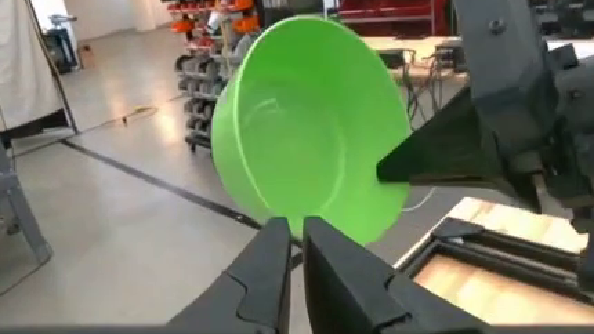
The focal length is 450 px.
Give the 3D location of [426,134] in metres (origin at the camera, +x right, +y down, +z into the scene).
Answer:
(0.068, -0.017, 0.245)

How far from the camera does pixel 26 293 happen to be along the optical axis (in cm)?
216.1

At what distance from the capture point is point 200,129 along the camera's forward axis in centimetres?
347.6

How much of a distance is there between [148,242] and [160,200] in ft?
1.63

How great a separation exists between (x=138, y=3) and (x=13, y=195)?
177.00 inches

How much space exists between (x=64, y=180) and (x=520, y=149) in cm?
382.2

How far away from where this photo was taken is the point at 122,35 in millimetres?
6211

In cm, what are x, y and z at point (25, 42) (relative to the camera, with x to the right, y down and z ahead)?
(-273.3, -125.9, 423.8)

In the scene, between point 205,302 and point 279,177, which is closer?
point 205,302

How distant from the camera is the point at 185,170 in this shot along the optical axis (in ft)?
10.85

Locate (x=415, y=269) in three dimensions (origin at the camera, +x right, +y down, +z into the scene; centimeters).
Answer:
(17.4, 15.4, 68.5)

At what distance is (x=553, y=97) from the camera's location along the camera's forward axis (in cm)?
17.2

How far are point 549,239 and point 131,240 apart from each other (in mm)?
2254

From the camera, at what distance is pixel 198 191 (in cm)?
296.7

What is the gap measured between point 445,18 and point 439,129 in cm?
491.8

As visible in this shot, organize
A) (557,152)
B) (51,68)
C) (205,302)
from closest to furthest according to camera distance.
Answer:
(205,302) → (557,152) → (51,68)

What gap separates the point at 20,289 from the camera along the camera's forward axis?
2.19 meters

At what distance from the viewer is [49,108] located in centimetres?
455.4

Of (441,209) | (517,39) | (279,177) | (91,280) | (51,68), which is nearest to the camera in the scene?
(517,39)

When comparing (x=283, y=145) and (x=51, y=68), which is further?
(x=51, y=68)

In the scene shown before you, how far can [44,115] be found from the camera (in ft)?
14.83

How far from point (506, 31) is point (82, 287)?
94.47 inches
